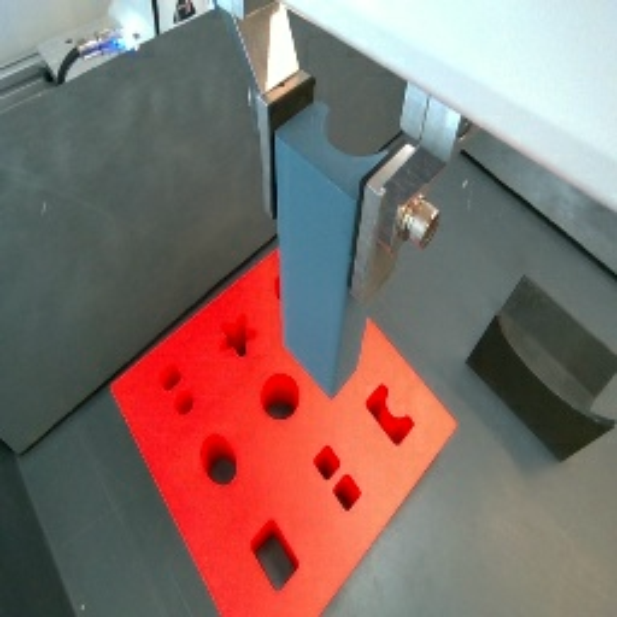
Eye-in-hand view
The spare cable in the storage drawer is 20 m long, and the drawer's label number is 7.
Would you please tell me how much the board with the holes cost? I can't tell from the photo.
Judging by depth only, is the spot at (18, 553) nearer to the viewer than the spot at (471, 307)? Write 1 for yes and 0 for no. 1
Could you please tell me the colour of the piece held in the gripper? The held piece is blue.
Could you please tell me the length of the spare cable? 20 m
hey which is further back, the spot at (533, 483) or the red board at (194, 495) spot at (533, 483)
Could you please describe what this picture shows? A gripper holds a long piece with a curved notch above a board with variously shaped holes, while a dark block with a curved cutout rests on the grey surface nearby.
